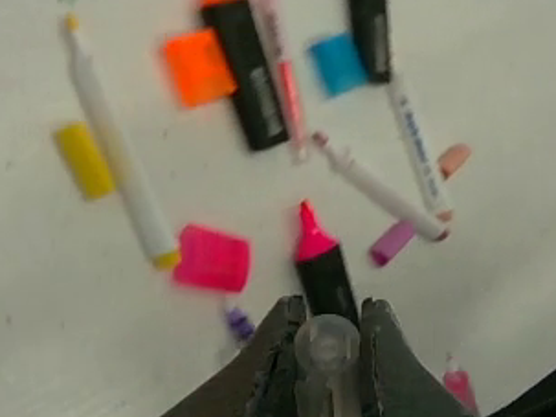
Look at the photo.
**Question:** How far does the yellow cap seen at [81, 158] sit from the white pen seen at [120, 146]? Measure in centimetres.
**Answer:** 1.7 centimetres.

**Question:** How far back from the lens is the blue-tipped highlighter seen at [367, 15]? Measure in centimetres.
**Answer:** 41.3 centimetres.

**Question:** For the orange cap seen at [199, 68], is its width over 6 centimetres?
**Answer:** Nope.

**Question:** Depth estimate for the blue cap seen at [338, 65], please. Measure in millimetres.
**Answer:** 392 millimetres.

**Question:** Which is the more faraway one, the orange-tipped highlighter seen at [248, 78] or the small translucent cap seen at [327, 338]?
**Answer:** The orange-tipped highlighter.

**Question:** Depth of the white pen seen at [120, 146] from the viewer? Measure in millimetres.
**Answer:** 298 millimetres.

